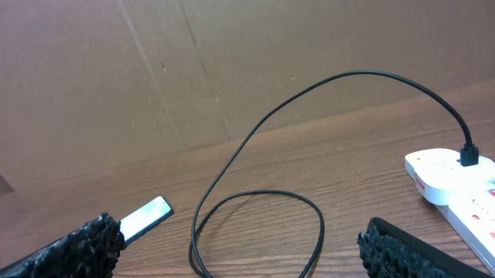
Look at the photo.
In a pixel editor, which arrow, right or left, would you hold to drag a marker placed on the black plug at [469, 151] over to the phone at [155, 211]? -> left
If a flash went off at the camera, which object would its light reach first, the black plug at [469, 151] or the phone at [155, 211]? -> the black plug
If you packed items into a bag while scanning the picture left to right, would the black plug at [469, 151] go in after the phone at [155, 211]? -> yes
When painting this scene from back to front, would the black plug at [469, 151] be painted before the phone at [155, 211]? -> no
